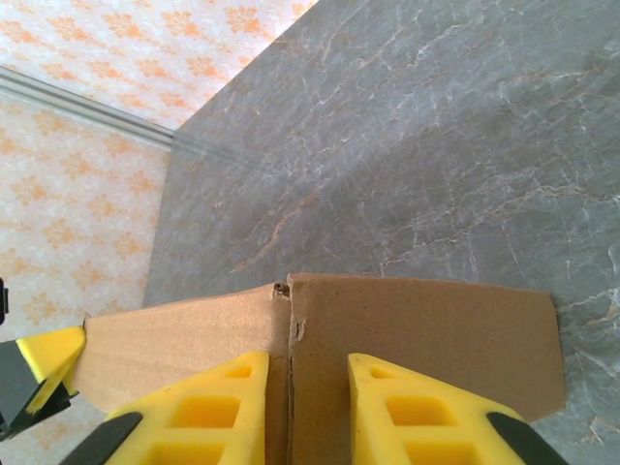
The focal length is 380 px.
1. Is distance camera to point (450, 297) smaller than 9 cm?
nope
